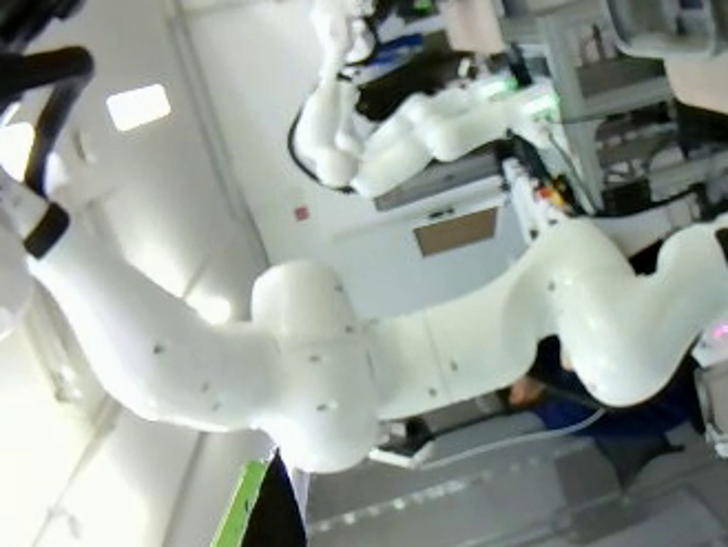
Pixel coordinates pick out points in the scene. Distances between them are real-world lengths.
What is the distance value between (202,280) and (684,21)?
14.596 ft

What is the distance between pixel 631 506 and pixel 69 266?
163.42 inches

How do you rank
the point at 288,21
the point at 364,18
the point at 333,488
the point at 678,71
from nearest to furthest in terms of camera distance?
the point at 678,71
the point at 364,18
the point at 333,488
the point at 288,21

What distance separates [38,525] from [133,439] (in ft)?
2.960

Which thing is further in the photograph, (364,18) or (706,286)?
(364,18)

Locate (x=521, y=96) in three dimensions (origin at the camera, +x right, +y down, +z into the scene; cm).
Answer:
(48.7, -55.9, 247.7)

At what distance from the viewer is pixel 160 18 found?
19.900 ft

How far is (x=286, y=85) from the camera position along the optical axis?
6.708m

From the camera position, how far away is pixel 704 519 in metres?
3.888

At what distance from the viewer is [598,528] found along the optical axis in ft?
13.311

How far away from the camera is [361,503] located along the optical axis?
4.677 metres

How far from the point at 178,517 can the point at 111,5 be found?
3.300 metres

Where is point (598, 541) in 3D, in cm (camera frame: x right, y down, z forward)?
(119.0, 141.2, 395.2)

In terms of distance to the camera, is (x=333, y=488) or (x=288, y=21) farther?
(x=288, y=21)

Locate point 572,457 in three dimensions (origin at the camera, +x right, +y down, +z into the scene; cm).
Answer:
(122.0, 110.7, 464.7)

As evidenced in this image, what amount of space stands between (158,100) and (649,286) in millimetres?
5050

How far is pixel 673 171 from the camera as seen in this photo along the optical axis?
236.5cm

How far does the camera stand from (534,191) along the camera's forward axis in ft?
8.853

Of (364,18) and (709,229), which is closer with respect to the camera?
(709,229)

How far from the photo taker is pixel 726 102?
82.3cm

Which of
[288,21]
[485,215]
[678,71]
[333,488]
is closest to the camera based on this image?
[678,71]

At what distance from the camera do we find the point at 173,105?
5.739m

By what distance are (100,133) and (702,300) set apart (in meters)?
3.823
